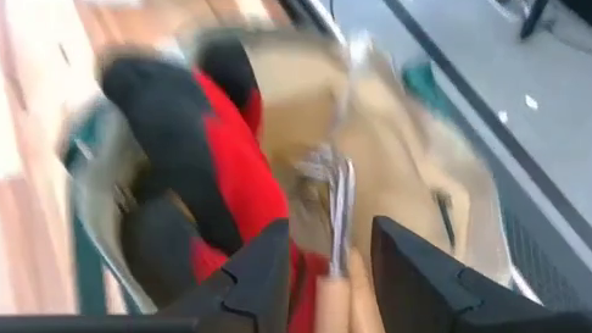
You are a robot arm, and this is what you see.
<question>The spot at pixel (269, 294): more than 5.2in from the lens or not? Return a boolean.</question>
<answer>False</answer>
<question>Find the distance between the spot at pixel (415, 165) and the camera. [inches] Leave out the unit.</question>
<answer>7.4</answer>
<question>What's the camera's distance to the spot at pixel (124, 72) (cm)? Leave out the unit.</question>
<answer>13.6</answer>
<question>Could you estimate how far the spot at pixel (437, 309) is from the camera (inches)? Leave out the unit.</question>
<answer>2.6</answer>
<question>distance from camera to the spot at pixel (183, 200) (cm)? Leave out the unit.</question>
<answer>12.9</answer>
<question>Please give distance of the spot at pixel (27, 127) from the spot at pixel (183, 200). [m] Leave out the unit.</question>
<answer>0.232</answer>
